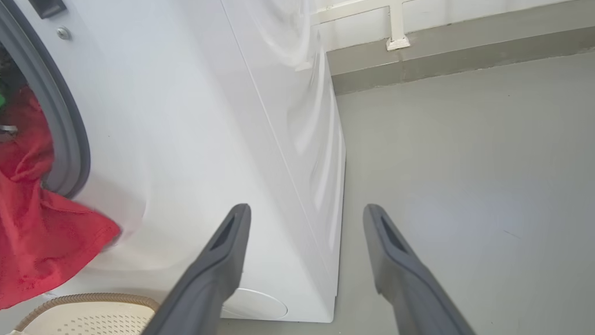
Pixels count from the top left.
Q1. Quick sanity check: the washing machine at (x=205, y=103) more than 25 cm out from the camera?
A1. Nope.

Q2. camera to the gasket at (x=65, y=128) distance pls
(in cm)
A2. About 21.7 cm.

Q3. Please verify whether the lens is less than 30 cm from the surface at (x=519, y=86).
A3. Nope.

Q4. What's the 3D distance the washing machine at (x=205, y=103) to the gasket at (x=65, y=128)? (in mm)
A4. About 140 mm.

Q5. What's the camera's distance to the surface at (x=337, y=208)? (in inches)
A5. About 18.5 in.

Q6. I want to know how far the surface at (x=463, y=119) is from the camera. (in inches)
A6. About 23.9 in.

